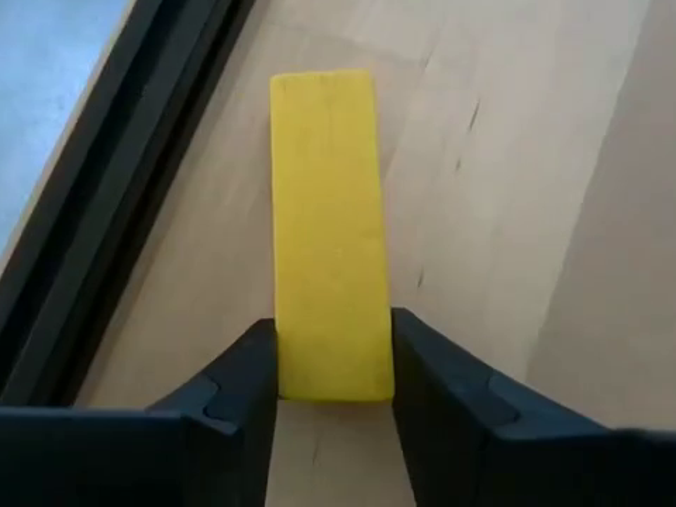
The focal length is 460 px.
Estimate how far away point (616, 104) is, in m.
0.111
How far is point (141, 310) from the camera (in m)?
0.117
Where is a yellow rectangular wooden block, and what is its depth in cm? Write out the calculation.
Location: (330, 231)
Edges: (319, 72), (337, 401)
Apparent span = sqrt((337 - 319)**2 + (401 - 72)**2) = 329 px
Real span ~ 7.5 cm
Distance = focal length * real span / apparent span = 460 * 7.5 / 329 = 10.5 cm
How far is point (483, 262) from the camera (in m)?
0.109
